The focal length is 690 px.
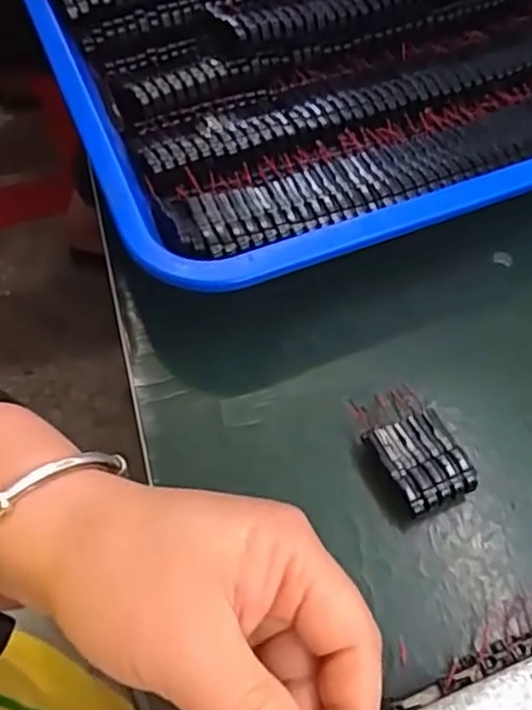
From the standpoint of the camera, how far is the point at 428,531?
10.88 inches

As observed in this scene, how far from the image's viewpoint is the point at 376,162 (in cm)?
33.5

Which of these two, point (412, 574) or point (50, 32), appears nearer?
point (412, 574)

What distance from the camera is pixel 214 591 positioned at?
18.8cm

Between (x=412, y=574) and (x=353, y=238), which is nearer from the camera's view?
(x=412, y=574)

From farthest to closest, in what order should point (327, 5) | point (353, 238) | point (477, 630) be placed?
point (327, 5) > point (353, 238) > point (477, 630)

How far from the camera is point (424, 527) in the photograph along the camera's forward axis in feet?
0.909

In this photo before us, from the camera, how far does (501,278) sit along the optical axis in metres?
0.340

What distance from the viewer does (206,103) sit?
37.0 centimetres

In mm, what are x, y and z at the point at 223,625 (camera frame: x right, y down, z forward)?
(-11, 72, 185)

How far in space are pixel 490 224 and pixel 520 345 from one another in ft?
0.229

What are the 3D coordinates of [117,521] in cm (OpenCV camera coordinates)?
(-4.2, 4.8, 20.1)

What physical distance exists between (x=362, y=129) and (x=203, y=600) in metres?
0.259

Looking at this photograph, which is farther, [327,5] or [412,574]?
[327,5]

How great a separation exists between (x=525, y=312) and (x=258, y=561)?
0.205m

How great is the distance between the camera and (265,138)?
1.134 feet

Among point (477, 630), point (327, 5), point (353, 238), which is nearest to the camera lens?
point (477, 630)

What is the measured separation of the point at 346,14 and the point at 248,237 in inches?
5.81

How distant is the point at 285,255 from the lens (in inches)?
11.55

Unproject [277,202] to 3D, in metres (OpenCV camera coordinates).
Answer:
(0.006, -0.071, 0.321)

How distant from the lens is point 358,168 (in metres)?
0.332

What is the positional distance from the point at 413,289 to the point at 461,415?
0.228ft

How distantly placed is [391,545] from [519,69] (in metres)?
0.269
